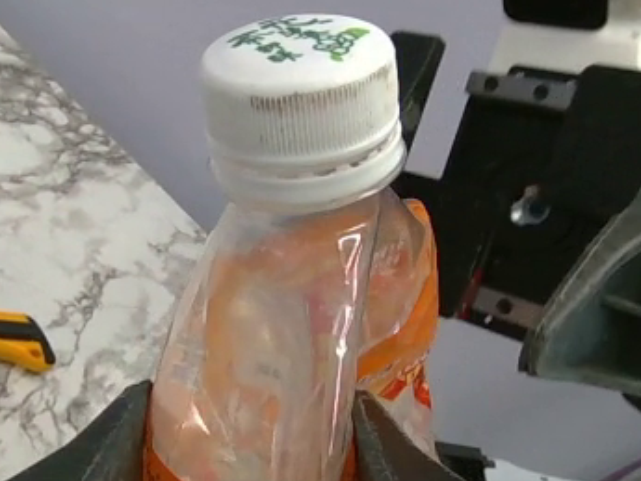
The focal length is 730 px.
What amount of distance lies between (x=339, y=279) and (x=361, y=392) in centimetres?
2.1

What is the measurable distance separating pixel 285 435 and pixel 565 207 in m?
0.170

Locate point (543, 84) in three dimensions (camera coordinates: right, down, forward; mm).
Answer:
(81, -56, 276)

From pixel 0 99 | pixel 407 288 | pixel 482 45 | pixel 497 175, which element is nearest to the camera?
pixel 407 288

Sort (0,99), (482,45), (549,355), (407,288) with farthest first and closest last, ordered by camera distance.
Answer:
(482,45) > (0,99) > (549,355) > (407,288)

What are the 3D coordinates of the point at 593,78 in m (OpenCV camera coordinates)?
(0.093, -0.054, 0.258)

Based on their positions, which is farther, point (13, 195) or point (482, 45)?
point (482, 45)

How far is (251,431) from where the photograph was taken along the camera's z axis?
11.7cm

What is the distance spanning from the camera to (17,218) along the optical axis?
1.727 ft

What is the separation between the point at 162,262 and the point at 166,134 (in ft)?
0.531

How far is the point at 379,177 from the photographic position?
0.437ft

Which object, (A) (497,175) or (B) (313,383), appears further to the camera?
(A) (497,175)

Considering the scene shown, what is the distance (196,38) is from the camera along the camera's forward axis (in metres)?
0.693

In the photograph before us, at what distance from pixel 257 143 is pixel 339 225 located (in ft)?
0.071

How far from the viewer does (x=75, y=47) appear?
0.714m

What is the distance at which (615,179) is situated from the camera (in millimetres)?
248

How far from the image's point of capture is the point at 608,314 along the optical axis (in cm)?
20.8

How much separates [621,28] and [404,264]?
179 millimetres

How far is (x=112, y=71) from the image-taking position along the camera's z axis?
2.351 ft

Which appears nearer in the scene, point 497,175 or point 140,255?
point 497,175

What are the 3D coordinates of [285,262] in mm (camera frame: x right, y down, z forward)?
(-6, 4, 132)

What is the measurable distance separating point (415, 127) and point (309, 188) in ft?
0.535

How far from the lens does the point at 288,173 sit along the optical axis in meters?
0.127
